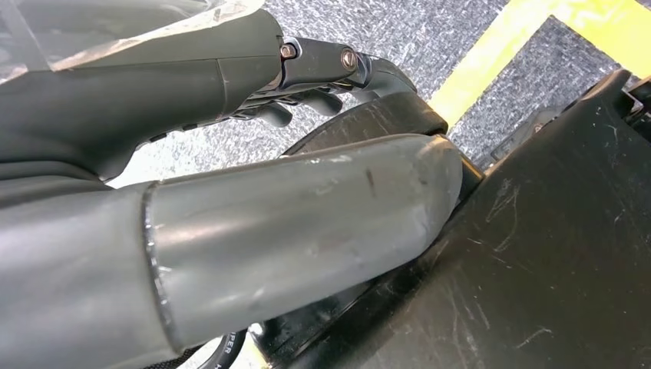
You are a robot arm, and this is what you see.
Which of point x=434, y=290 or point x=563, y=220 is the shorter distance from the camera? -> Point x=434, y=290 is the nearer one.
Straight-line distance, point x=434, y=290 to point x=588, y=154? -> They're about 10.3 centimeters apart.
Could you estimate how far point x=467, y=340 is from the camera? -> 8.3 centimeters from the camera.
